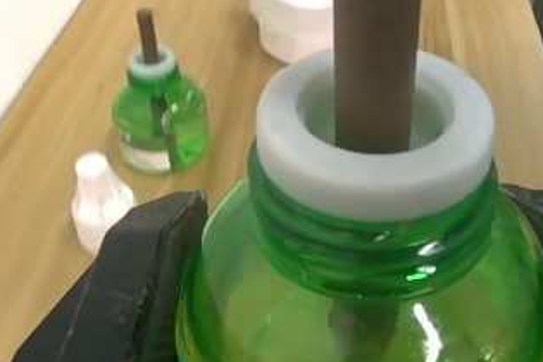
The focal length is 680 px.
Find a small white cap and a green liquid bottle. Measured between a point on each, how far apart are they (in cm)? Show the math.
Small white cap: pixel (104, 197), depth ≈ 27.3 cm
Green liquid bottle: pixel (162, 126), depth ≈ 30.4 cm
Difference across the image ≈ 3.5 cm
Depth difference = 30.4 - 27.3 = 3.1 cm
Total distance = √(difference across the image² + depth difference²) = √(3.5² + 3.1²) = 4.7 cm
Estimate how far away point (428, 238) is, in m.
0.063
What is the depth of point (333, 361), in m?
0.066
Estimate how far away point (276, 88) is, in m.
0.071
